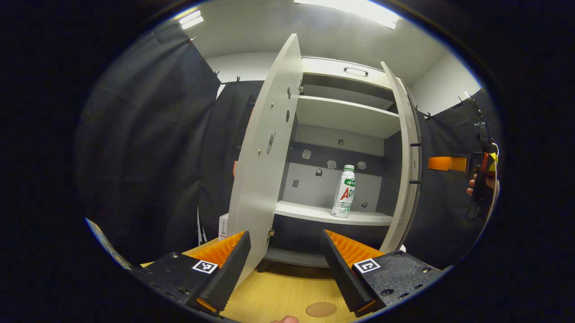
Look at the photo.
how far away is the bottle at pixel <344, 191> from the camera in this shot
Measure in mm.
about 434 mm
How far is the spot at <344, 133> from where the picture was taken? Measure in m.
about 0.693 m
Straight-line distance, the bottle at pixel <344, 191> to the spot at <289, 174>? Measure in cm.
about 32.6 cm
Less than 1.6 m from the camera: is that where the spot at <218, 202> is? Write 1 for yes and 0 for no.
1
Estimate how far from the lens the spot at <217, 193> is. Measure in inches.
about 32.8 in
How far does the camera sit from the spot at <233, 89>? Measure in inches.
about 38.4 in
